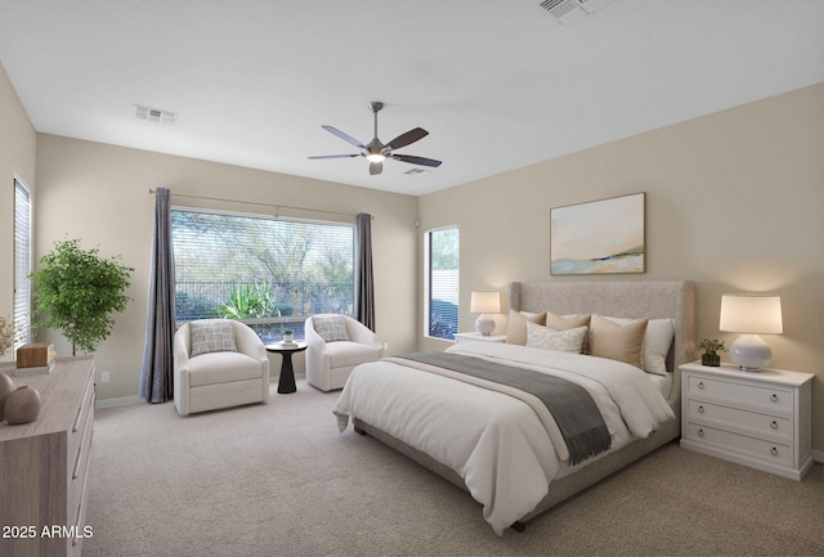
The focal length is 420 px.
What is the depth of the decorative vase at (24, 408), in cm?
159.0
